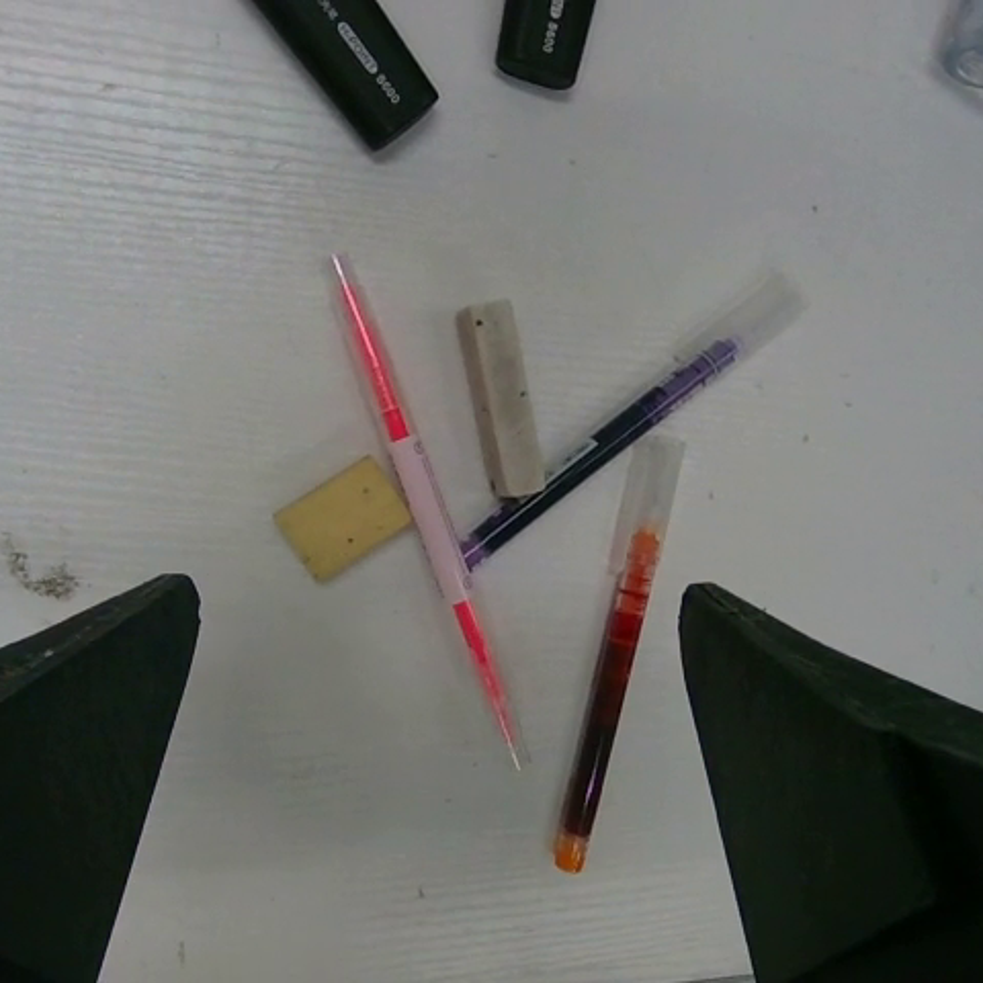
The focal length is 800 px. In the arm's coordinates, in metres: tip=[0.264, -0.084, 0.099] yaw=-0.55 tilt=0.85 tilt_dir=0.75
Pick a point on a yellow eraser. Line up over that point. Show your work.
Yellow eraser: pixel (351, 513)
Where the gripper would land: (367, 544)
Offset right in the picture ≈ -0.004 m
Offset up in the picture ≈ 0.008 m
Picture right, in the arm's axes = (cos(yaw), sin(yaw)) = (cos(-0.55), sin(-0.55)) = (0.853, -0.523)
Picture up, in the arm's axes = (-sin(yaw), cos(yaw)) = (0.523, 0.853)
Move = offset right · picture right + offset up · picture up = -0.004 · (0.853, -0.523) + 0.008 · (0.523, 0.853) = (0.001, 0.009) m
New position = tip + move = (0.264, -0.084) + (0.001, 0.009) = (0.265, -0.075) m
Distance to move = √(0.001² + 0.009²) = 0.009 m
Lined up before the move (within 0.02 m)? 0.009 < 0.02, so yes
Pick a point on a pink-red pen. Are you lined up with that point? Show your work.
Pink-red pen: pixel (410, 459)
Where the gripper would land: (367, 544)
Offset right in the picture ≈ 0.012 m
Offset up in the picture ≈ 0.023 m
Picture right, in the arm's axes = (cos(yaw), sin(yaw)) = (cos(-0.55), sin(-0.55)) = (0.853, -0.523)
Picture up, in the arm's axes = (-sin(yaw), cos(yaw)) = (0.523, 0.853)
Move = offset right · picture right + offset up · picture up = 0.012 · (0.853, -0.523) + 0.023 · (0.523, 0.853) = (0.022, 0.013) m
New position = tip + move = (0.264, -0.084) + (0.022, 0.013) = (0.286, -0.071) m
Distance to move = √(0.022² + 0.013²) = 0.026 m
Lined up (within 0.02 m)? 0.026 ≥ 0.02, so no
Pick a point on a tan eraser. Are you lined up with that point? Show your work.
Tan eraser: pixel (486, 326)
Where the gripper would land: (367, 544)
Offset right in the picture ≈ 0.032 m
Offset up in the picture ≈ 0.059 m
Picture right, in the arm's axes = (cos(yaw), sin(yaw)) = (cos(-0.55), sin(-0.55)) = (0.853, -0.523)
Picture up, in the arm's axes = (-sin(yaw), cos(yaw)) = (0.523, 0.853)
Move = offset right · picture right + offset up · picture up = 0.032 · (0.853, -0.523) + 0.059 · (0.523, 0.853) = (0.058, 0.034) m
New position = tip + move = (0.264, -0.084) + (0.058, 0.034) = (0.322, -0.050) m
Distance to move = √(0.058² + 0.034²) = 0.067 m
Lined up (within 0.02 m)? 0.067 ≥ 0.02, so no
